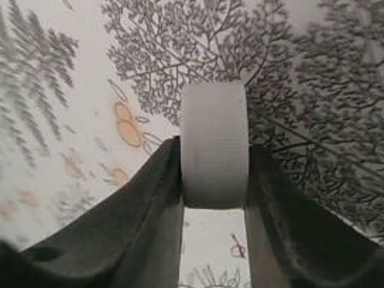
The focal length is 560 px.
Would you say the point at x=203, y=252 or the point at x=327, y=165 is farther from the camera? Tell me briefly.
The point at x=203, y=252, I'd say.

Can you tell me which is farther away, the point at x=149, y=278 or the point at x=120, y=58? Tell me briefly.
the point at x=120, y=58

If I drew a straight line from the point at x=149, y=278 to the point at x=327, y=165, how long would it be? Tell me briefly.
2.3 inches or so.

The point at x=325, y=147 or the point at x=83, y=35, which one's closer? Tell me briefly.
Looks like the point at x=325, y=147.

